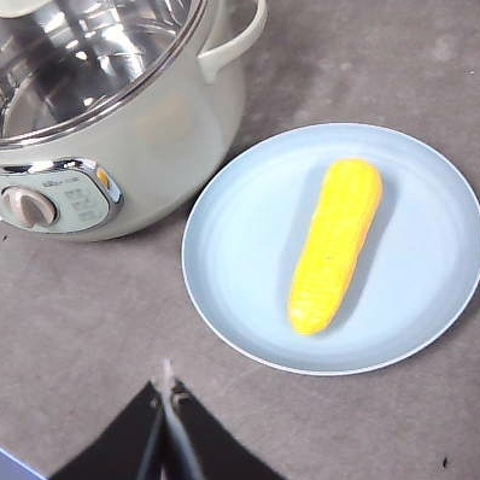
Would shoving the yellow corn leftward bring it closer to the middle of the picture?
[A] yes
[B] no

A

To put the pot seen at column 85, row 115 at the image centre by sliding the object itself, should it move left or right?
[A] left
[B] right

B

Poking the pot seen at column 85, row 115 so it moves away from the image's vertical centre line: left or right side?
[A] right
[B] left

A

